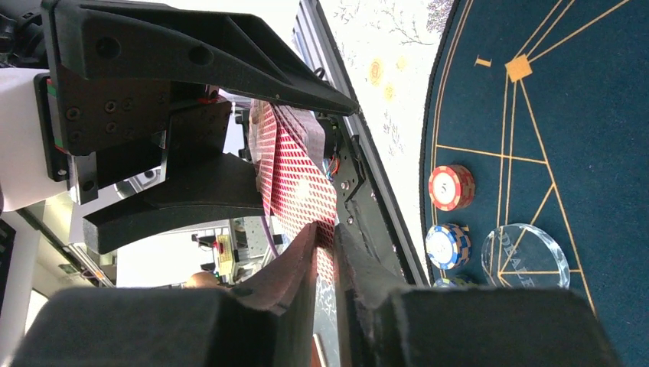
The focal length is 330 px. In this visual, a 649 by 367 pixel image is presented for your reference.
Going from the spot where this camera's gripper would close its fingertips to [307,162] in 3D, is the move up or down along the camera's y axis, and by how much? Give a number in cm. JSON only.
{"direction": "up", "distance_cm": 2.9}

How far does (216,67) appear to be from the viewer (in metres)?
0.138

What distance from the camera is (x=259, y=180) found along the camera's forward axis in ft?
0.639

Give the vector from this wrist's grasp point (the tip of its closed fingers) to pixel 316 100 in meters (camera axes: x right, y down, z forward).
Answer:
(-0.005, -0.060, 0.012)

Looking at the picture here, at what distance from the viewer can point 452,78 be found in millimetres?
293

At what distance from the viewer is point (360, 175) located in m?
0.467

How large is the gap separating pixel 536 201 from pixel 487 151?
0.056m

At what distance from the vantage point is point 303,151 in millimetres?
143

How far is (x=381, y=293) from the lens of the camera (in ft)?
0.235

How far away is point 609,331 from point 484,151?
5.64 inches

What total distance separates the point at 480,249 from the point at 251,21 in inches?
9.68

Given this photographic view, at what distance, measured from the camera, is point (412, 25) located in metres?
0.344

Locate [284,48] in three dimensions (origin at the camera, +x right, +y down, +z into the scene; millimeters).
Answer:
(-23, -75, 179)

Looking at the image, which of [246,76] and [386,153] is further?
[386,153]

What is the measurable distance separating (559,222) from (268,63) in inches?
8.25

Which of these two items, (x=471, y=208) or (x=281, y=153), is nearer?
(x=281, y=153)

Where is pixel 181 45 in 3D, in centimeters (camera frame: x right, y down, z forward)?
(-5.7, -5.5, 12.7)

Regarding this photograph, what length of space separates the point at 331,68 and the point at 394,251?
0.310 metres

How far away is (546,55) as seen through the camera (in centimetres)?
21.7

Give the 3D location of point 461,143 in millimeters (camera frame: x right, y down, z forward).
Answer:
(118, -39, 291)

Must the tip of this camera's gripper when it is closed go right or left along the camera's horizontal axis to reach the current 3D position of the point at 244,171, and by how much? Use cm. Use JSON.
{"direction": "left", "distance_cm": 5.3}

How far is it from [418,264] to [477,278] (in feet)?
0.335

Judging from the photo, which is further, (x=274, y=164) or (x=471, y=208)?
(x=471, y=208)

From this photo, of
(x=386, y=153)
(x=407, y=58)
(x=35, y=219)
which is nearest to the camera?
(x=407, y=58)

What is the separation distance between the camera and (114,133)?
0.482 feet

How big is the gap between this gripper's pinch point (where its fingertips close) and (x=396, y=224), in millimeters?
278

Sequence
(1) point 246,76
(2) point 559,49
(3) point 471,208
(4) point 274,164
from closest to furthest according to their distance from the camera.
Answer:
1. (1) point 246,76
2. (4) point 274,164
3. (2) point 559,49
4. (3) point 471,208
